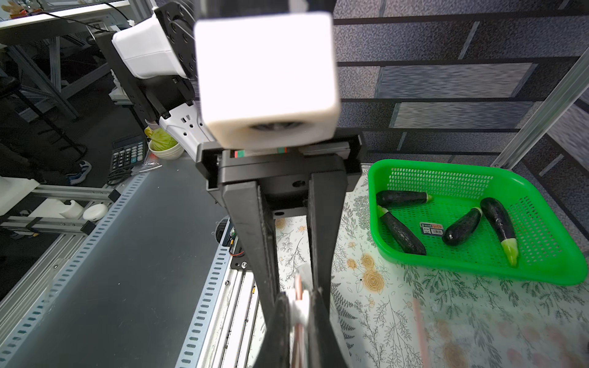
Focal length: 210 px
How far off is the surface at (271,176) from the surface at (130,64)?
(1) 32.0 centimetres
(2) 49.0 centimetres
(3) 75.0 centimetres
(1)
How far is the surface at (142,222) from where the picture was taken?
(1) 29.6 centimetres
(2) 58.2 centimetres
(2)
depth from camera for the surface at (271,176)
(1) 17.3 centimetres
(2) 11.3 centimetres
(2)
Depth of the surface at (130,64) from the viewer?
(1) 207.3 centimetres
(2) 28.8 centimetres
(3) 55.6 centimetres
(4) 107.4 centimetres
(2)
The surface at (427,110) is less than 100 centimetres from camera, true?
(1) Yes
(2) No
(1)
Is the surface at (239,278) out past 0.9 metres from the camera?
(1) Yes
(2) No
(2)
